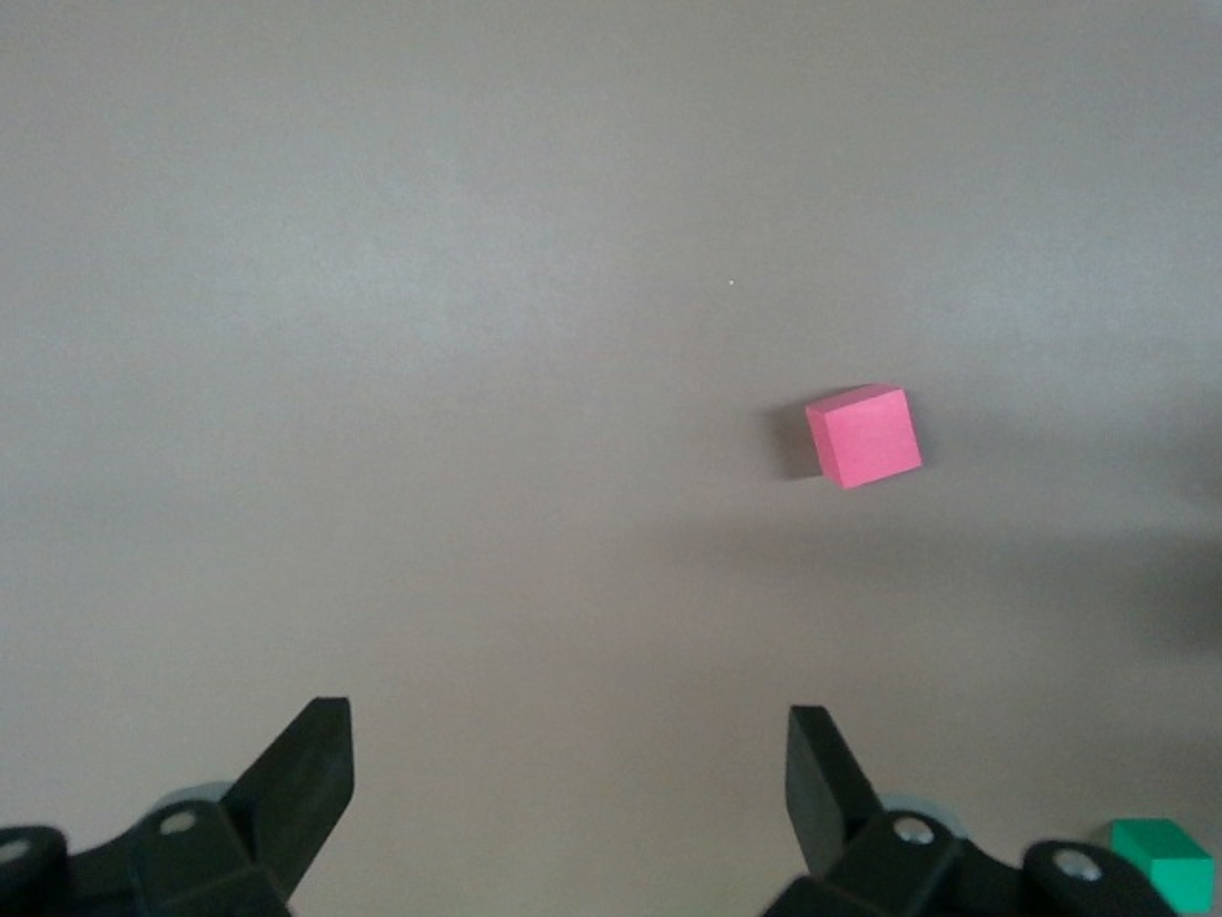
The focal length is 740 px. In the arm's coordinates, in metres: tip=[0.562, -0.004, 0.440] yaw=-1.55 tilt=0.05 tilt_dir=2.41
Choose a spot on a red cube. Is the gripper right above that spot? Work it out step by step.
Red cube: pixel (863, 430)
Where the gripper would land: (623, 474)
Offset right in the picture ≈ 0.177 m
Offset up in the picture ≈ 0.037 m
Picture right, in the arm's axes = (cos(yaw), sin(yaw)) = (cos(-1.55), sin(-1.55)) = (0.021, -1.000)
Picture up, in the arm's axes = (-sin(yaw), cos(yaw)) = (1.000, 0.021)
Move = offset right × picture right + offset up × picture up = 0.177 × (0.021, -1.000) + 0.037 × (1.000, 0.021) = (0.041, -0.176) m
Target = tip + move = (0.562, -0.004) + (0.041, -0.176) = (0.603, -0.180) m
Distance to move = √(0.041² + (-0.176)²) = 0.181 m
Lined up (within 0.02 m)? 0.181 ≥ 0.02, so no
